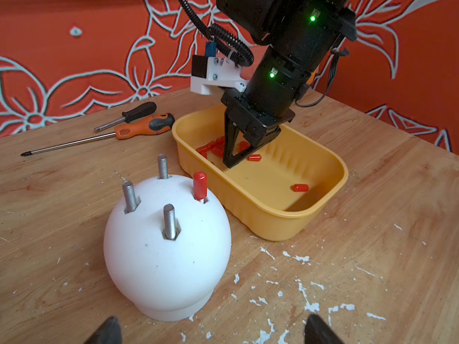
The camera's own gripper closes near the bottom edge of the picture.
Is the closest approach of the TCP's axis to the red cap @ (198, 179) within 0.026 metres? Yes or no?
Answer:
yes
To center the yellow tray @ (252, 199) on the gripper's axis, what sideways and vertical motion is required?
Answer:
right: 4.7 centimetres, then down: 5.2 centimetres
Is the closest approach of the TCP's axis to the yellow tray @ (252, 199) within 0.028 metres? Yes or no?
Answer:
no
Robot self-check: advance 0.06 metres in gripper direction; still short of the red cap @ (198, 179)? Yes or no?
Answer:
yes
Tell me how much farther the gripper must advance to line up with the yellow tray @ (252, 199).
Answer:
18.4 centimetres
